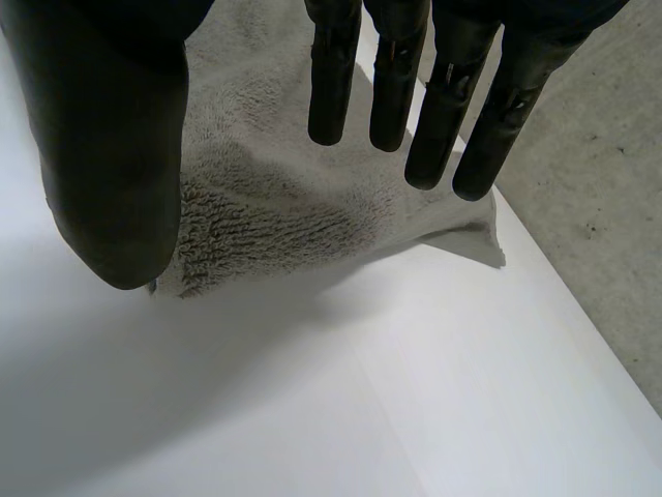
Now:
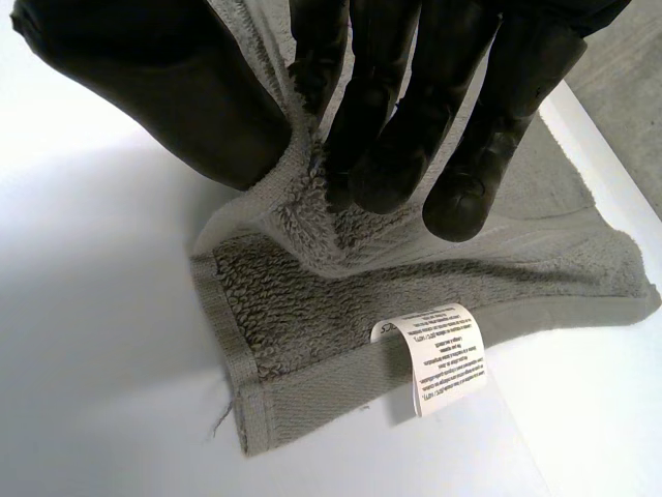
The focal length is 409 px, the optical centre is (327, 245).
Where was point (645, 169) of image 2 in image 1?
[537, 222]
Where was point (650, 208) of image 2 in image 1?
[544, 256]
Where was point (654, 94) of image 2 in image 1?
[537, 159]
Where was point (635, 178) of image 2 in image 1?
[530, 230]
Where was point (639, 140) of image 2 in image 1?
[530, 197]
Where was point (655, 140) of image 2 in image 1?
[542, 197]
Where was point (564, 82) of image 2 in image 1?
hidden
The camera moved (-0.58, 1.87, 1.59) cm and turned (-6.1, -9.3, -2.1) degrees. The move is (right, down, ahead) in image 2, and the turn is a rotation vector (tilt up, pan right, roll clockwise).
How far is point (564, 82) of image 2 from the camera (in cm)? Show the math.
Match in image 1: hidden, so can't triangulate
Depth ~ 62.8 cm
